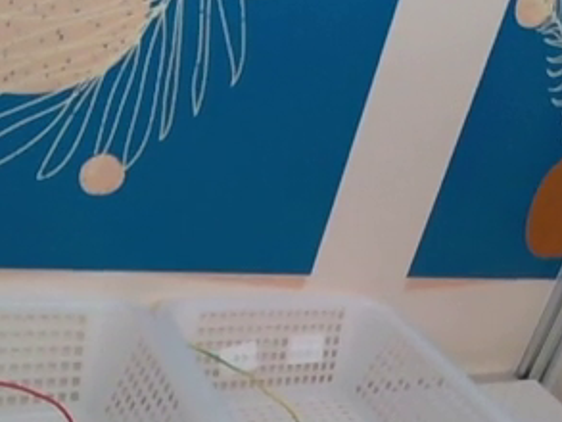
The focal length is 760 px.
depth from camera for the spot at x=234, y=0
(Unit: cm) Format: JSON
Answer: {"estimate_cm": 60.1}
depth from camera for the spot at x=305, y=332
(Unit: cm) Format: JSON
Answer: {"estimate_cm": 75.9}
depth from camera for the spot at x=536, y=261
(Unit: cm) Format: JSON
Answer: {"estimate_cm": 91.2}
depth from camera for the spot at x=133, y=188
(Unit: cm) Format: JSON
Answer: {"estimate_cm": 63.2}
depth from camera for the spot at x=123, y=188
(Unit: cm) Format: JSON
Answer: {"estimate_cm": 62.7}
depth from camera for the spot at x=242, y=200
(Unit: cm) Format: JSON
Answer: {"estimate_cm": 68.3}
